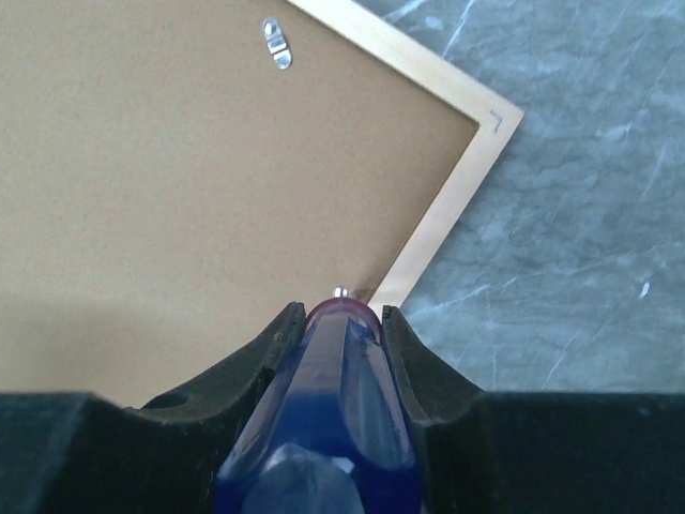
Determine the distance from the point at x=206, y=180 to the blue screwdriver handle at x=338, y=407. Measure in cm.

About 18.8 cm.

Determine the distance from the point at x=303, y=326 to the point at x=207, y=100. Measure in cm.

About 14.0 cm.

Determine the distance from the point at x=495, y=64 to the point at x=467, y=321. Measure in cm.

About 13.2 cm.

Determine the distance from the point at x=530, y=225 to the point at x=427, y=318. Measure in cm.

About 7.2 cm.

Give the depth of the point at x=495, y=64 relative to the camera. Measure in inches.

About 8.8 in.

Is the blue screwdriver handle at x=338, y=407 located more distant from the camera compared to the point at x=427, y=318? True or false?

False.

